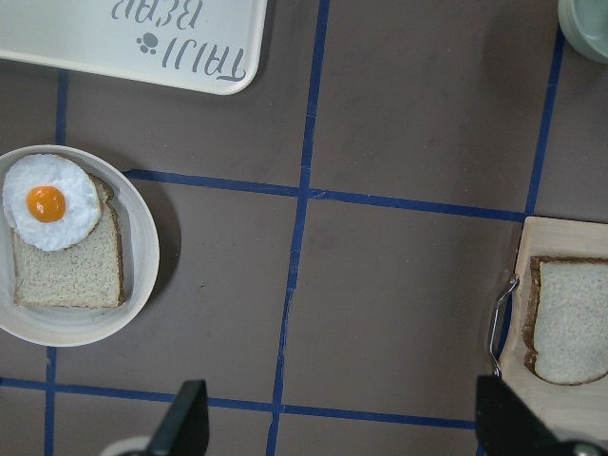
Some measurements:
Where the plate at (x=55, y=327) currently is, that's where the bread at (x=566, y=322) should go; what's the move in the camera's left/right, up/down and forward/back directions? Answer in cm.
52.8 cm left, 0.5 cm down, 0.0 cm back
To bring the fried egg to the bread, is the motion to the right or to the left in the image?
Right
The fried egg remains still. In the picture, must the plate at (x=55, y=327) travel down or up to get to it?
Up
